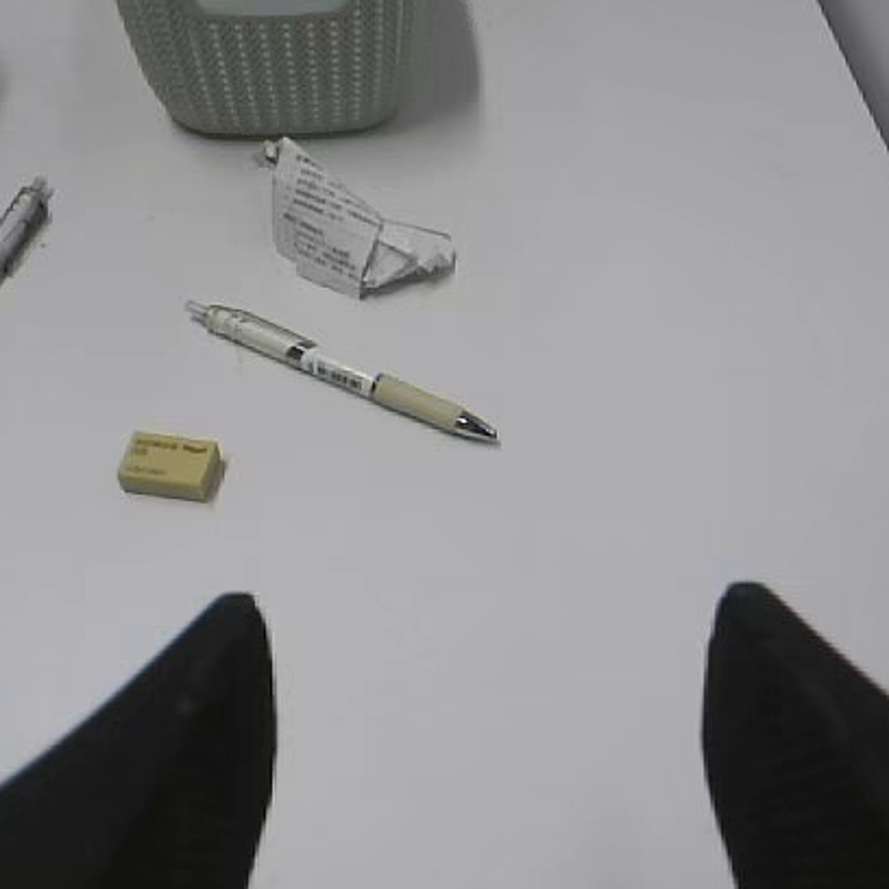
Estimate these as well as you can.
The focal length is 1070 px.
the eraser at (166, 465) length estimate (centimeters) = 3.5
